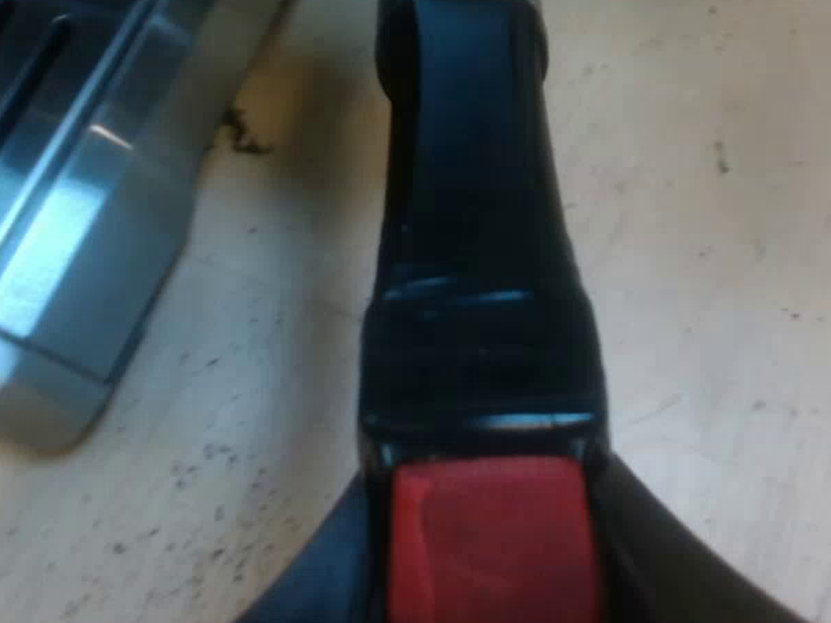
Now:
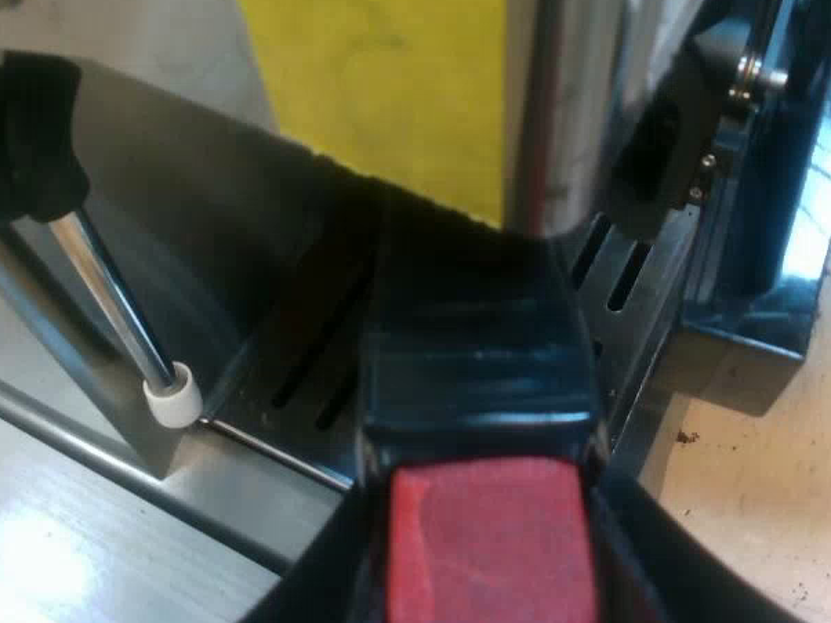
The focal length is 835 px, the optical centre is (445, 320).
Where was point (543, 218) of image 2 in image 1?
moved
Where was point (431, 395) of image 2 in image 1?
moved
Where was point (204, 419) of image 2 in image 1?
out of view
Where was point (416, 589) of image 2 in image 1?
moved
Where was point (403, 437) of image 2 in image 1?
moved
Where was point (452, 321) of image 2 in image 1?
moved
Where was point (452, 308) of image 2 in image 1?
moved
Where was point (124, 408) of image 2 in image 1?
out of view
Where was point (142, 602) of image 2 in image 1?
out of view
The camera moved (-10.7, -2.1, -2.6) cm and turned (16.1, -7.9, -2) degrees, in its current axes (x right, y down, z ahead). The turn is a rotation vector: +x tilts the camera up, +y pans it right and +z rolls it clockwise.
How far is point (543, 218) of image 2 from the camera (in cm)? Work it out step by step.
Same point in image 1: it moved, so can't triangulate
Depth by eye ≈ 6.3 cm
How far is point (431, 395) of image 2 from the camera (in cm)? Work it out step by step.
Same point in image 1: it moved, so can't triangulate
Depth by eye ≈ 8.7 cm
